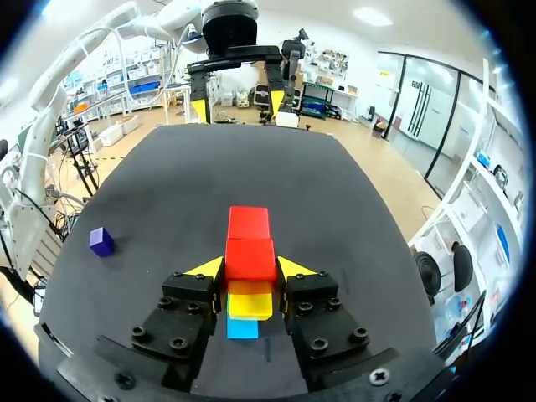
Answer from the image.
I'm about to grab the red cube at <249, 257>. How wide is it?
1.1 inches
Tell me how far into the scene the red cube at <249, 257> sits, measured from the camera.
3.8 inches
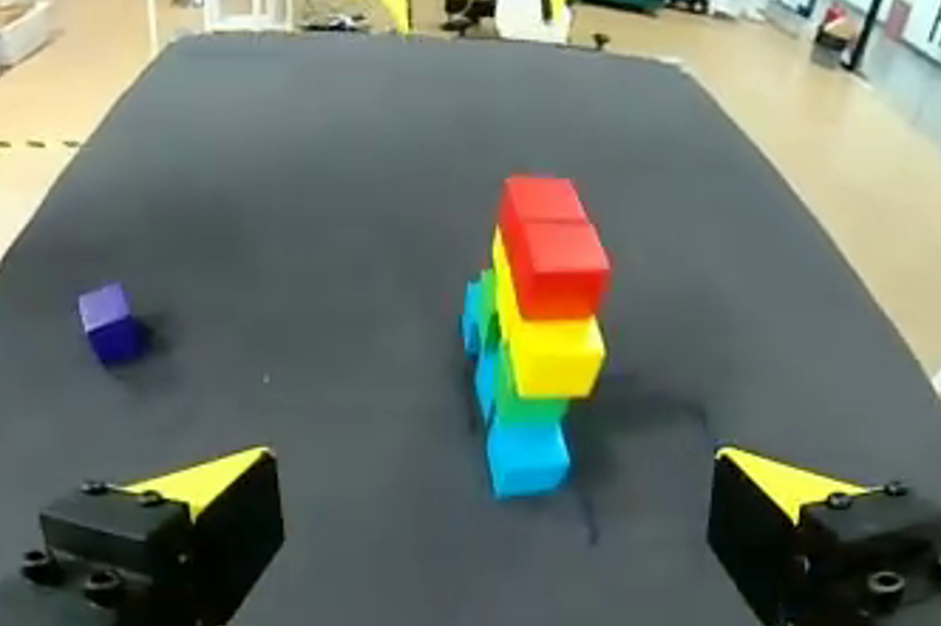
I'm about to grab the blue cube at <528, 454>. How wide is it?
1.4 inches
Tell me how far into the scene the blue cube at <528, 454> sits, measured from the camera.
10.1 inches
